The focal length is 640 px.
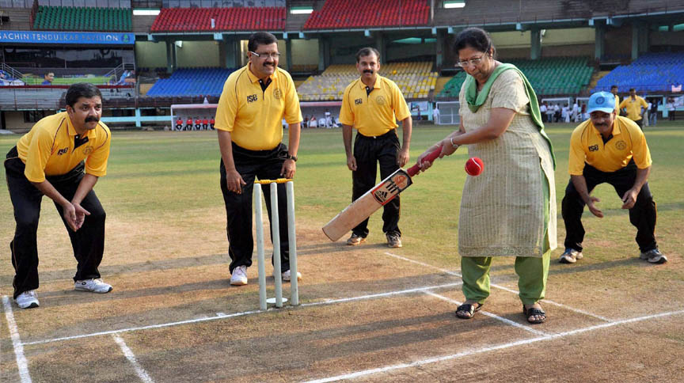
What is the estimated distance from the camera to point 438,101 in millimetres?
46250

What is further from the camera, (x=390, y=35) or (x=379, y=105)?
(x=390, y=35)

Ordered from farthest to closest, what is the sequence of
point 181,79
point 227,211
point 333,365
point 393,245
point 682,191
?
1. point 181,79
2. point 682,191
3. point 393,245
4. point 227,211
5. point 333,365

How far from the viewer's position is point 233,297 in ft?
18.2

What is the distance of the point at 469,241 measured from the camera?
15.9ft

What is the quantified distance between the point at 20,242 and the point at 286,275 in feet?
7.65

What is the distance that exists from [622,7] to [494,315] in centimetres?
4813

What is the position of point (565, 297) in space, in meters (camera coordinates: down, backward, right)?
(0.88, -5.34, 1.87)

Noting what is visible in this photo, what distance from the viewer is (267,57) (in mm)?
5684

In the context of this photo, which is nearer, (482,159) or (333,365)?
(333,365)

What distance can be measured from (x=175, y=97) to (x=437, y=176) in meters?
38.8

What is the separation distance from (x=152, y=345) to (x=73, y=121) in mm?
2133

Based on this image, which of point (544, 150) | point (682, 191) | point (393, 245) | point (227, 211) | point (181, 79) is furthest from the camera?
point (181, 79)

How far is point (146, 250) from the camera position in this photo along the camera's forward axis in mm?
7543

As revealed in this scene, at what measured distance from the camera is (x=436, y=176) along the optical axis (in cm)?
1461

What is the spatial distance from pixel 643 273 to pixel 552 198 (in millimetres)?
1893

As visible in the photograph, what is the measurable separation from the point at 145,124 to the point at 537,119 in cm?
4985

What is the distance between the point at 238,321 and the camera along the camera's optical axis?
485cm

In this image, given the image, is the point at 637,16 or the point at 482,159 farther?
the point at 637,16

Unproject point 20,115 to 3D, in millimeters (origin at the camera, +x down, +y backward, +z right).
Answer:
(-5956, -49781, -25027)

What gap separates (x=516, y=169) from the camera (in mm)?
4664

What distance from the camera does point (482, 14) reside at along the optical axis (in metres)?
50.8

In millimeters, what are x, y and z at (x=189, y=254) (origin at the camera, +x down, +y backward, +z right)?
(718, -7289, -1740)
